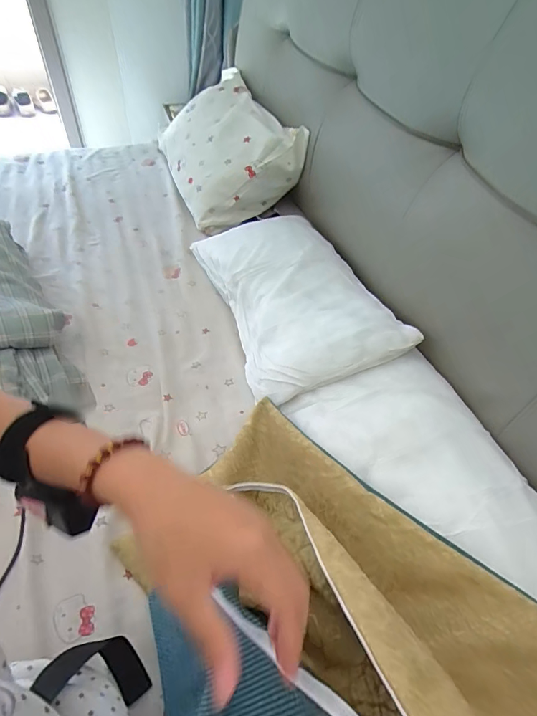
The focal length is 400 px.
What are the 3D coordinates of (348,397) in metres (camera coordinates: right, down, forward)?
(0.131, 0.064, 0.654)

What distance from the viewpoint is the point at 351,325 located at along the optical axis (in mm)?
697

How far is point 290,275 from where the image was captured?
0.824 metres

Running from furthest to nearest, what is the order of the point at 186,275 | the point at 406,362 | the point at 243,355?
the point at 186,275 > the point at 243,355 > the point at 406,362

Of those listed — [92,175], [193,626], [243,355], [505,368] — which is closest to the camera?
[193,626]

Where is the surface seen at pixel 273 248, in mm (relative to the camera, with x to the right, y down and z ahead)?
(12, -240, 881)

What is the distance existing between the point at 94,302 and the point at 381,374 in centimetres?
62.6

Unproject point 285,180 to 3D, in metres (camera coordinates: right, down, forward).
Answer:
(0.045, -0.452, 1.029)

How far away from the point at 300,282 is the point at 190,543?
0.635 meters

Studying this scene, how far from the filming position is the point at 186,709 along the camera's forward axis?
0.391 meters

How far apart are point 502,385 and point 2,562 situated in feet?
2.483

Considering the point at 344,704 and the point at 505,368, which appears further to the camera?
the point at 505,368

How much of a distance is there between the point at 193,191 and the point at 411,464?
2.811 feet

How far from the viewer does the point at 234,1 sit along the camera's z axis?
4.800ft

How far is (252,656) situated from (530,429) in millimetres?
478

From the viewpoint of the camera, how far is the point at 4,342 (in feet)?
2.212

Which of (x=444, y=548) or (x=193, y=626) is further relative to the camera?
(x=444, y=548)

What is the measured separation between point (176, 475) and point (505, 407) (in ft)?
1.742

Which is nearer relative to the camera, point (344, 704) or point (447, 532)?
point (344, 704)

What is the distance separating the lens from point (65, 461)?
0.289 metres

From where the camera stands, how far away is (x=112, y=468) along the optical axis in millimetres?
262

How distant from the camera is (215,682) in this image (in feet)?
0.673

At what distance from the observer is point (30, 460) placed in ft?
0.929
